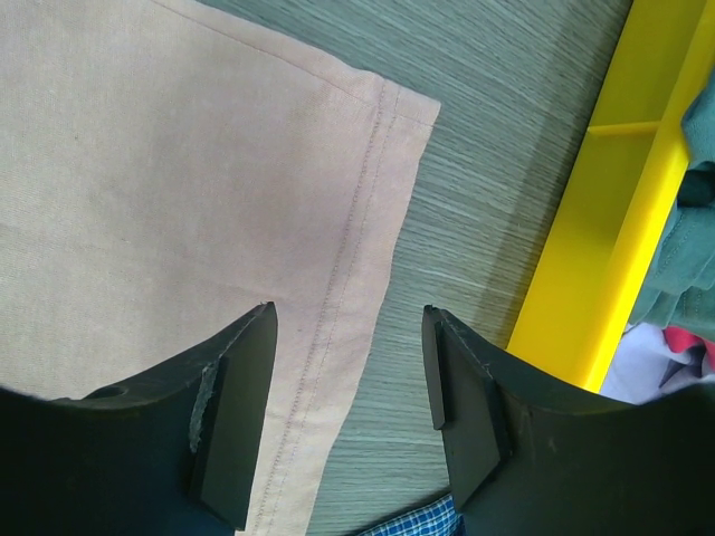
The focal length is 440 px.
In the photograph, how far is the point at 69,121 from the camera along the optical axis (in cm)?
14.3

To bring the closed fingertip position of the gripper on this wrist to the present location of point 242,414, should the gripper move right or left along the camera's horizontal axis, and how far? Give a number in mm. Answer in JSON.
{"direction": "left", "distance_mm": 26}

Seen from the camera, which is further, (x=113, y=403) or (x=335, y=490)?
(x=335, y=490)

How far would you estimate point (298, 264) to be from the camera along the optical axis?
0.186 m

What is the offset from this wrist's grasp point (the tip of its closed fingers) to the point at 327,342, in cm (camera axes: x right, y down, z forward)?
(-1.1, 1.6, 5.0)

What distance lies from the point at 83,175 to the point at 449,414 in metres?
0.141

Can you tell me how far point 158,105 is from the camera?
15.2 cm

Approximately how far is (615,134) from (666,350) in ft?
0.532

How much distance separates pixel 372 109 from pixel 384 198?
0.038m

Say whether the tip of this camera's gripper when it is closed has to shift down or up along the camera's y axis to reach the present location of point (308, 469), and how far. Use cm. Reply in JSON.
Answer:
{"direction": "down", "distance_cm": 7.9}

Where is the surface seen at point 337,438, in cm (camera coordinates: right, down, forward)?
(-1.0, 8.3, 21.3)

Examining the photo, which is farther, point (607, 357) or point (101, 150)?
point (607, 357)

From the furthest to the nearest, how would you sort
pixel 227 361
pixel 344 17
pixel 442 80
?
pixel 442 80 > pixel 344 17 > pixel 227 361

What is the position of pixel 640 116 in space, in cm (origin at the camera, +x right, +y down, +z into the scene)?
(13.3, -7.1, 20.4)

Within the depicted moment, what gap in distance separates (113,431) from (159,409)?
1.2 cm

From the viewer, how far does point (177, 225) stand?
163 mm

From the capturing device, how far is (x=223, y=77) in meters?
0.159

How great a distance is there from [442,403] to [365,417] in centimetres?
10.2

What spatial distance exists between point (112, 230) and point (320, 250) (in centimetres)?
7.9

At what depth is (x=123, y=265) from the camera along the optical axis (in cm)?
15.8

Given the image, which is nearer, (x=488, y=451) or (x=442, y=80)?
(x=488, y=451)

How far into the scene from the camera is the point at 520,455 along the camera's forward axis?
6.8 cm

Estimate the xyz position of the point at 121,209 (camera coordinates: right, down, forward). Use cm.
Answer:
(-8.4, -2.1, 15.4)

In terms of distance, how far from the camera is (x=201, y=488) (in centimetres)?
8.1

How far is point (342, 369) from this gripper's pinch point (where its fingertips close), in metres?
0.064

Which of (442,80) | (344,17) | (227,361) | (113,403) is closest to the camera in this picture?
(113,403)

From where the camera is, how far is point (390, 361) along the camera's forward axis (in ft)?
0.711
